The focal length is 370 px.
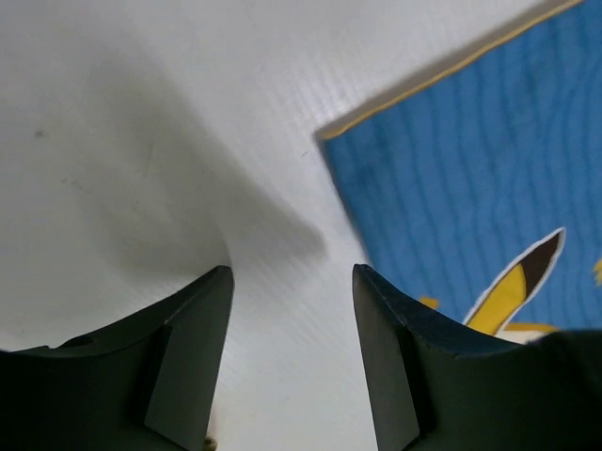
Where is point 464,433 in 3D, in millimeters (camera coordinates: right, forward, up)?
(24, 54, -30)

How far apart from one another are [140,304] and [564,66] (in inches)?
7.83

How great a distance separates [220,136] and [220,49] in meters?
0.028

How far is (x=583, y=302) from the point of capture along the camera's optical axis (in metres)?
0.227

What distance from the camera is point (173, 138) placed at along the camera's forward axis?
124 millimetres

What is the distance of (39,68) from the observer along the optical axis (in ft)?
0.347

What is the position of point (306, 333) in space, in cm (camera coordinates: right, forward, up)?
(0.1, 17.7, -4.9)

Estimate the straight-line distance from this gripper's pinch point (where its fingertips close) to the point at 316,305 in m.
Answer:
0.032

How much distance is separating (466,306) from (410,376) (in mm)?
150

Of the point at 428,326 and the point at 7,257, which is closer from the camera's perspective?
the point at 428,326

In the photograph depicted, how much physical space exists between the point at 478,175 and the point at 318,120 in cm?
8.0

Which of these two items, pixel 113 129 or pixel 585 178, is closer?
pixel 113 129

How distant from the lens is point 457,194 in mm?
167

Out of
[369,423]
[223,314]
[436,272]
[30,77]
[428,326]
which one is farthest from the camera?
[369,423]

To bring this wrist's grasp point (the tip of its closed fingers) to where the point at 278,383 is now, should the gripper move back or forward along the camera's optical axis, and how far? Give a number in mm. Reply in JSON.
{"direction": "forward", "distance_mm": 36}

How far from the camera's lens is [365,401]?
0.212m

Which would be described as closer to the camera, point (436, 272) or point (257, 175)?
point (257, 175)

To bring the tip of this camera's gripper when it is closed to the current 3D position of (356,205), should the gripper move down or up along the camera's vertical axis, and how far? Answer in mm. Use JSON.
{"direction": "up", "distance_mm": 27}

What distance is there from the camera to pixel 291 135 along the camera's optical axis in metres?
0.136

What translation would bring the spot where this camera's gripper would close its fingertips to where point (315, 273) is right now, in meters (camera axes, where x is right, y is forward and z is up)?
(0.011, 0.015, -0.003)

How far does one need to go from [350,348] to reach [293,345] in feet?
0.104

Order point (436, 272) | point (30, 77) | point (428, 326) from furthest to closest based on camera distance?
point (436, 272)
point (30, 77)
point (428, 326)

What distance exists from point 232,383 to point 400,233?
4.20 inches

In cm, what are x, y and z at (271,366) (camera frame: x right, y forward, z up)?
(-1.6, 17.9, -6.7)

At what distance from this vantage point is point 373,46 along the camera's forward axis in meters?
0.132

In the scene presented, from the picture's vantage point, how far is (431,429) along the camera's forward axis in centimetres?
6.6

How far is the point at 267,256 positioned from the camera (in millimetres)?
154
